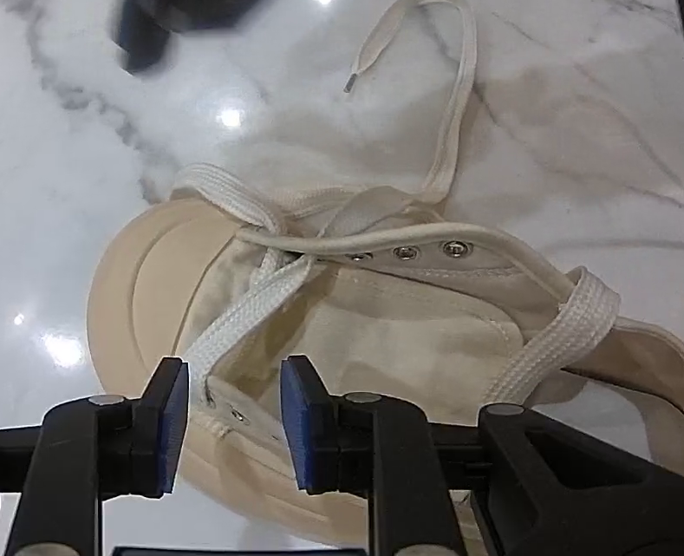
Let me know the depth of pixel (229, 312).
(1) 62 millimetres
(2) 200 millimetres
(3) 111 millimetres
2
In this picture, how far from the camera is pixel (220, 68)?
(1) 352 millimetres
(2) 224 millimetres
1
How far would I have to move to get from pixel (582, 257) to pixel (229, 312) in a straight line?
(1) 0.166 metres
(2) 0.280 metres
1
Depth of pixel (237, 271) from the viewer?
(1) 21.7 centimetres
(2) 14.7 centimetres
1
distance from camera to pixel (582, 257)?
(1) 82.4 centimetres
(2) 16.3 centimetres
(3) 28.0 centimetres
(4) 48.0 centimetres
3
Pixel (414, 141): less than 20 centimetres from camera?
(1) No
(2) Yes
1
